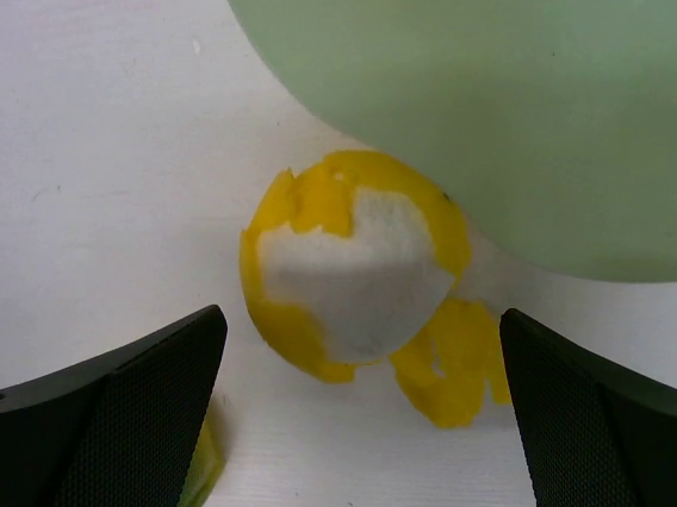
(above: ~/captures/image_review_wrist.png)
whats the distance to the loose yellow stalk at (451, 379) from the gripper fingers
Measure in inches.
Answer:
2
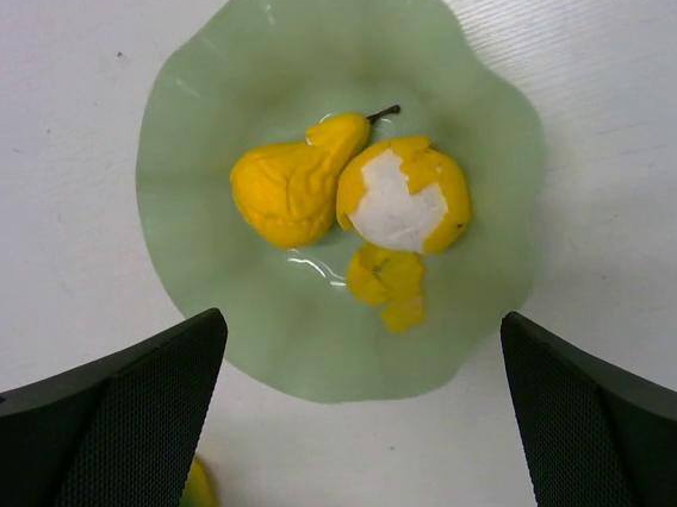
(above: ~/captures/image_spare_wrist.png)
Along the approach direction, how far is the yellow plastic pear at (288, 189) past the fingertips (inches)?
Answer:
4
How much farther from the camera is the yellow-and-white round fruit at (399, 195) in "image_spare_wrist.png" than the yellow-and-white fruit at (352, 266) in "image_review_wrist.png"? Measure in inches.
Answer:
5
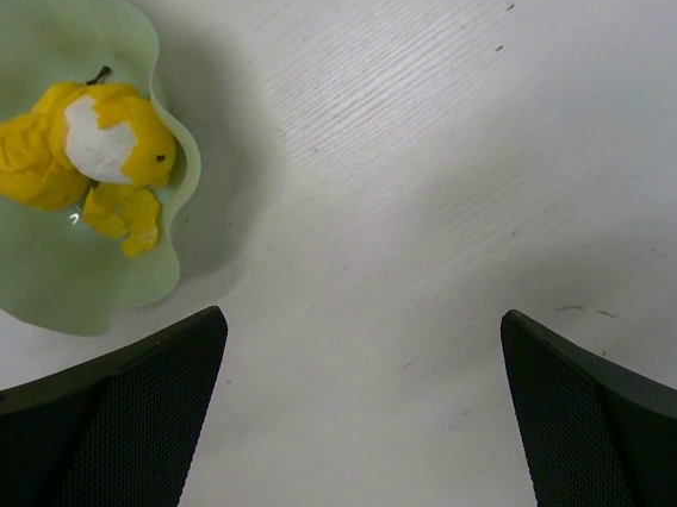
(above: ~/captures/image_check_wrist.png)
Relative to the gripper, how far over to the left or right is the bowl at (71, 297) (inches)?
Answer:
left by 8
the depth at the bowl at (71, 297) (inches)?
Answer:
13
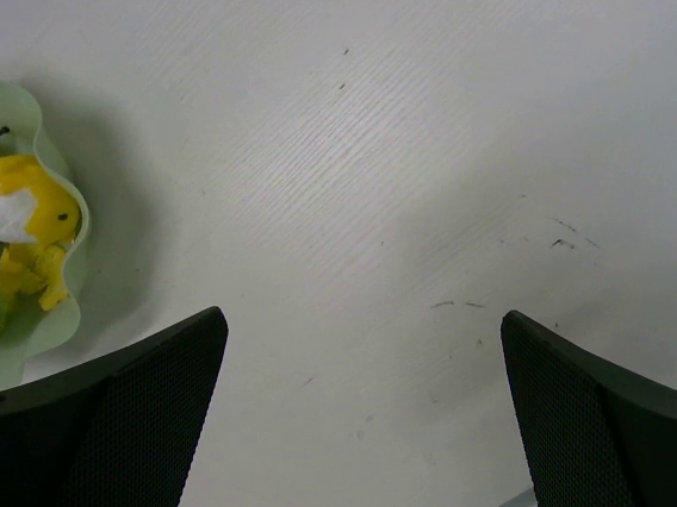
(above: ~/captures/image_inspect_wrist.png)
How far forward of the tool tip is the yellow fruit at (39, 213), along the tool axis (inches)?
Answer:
6
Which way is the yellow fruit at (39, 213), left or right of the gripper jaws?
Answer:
left
